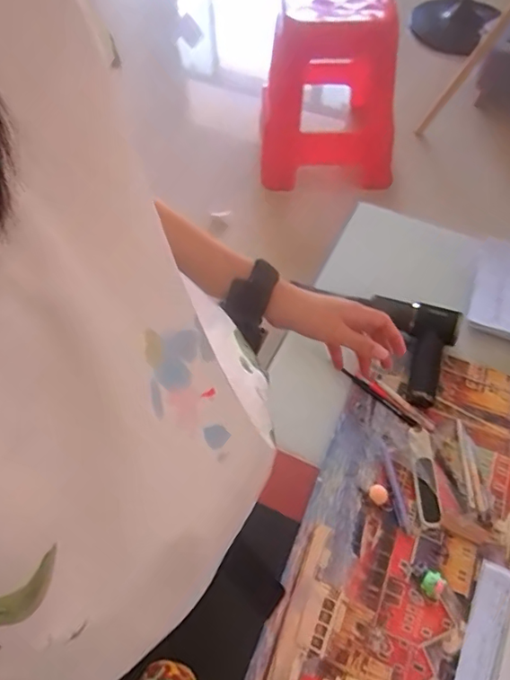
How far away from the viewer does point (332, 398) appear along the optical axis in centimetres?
90.1

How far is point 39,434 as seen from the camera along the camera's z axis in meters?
0.20

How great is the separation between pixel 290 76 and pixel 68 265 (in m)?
1.49

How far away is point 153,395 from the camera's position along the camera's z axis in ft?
0.78

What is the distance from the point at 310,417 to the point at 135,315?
2.235 ft

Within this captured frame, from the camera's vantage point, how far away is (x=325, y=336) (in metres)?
0.49

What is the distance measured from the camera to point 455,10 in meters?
1.78

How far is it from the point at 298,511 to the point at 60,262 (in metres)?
0.69

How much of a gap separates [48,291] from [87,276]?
1.7 cm

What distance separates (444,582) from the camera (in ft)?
2.46

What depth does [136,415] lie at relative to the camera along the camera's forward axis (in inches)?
9.10

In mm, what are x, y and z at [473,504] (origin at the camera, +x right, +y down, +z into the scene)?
(326, 245, 801)

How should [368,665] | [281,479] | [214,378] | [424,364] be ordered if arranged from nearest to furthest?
[214,378] → [368,665] → [281,479] → [424,364]

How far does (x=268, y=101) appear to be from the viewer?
1544 millimetres

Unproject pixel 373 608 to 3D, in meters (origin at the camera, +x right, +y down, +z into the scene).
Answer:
(0.161, 0.366, 0.741)

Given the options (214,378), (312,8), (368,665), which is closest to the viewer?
(214,378)

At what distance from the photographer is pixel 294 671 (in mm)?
706

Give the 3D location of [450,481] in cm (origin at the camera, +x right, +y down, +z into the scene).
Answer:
(29.8, 21.6, 82.1)

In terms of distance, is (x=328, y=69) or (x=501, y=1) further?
(x=501, y=1)

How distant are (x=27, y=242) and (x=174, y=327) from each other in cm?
7.5

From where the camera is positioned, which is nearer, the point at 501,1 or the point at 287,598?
the point at 287,598

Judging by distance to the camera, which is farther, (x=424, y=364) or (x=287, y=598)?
(x=424, y=364)

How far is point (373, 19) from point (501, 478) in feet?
3.57
